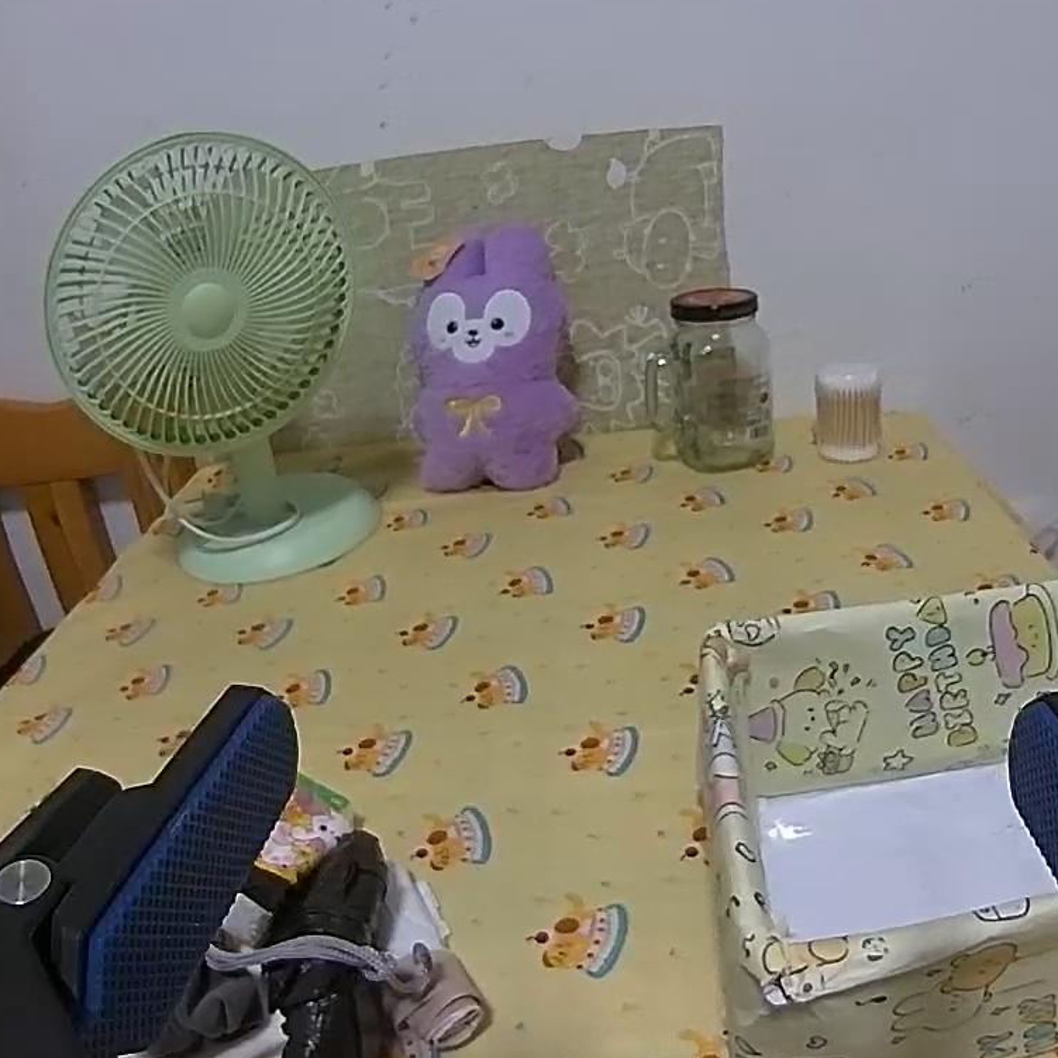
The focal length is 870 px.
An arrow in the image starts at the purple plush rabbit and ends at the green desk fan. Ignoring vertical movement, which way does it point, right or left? left
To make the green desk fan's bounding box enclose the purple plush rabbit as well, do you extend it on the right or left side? right
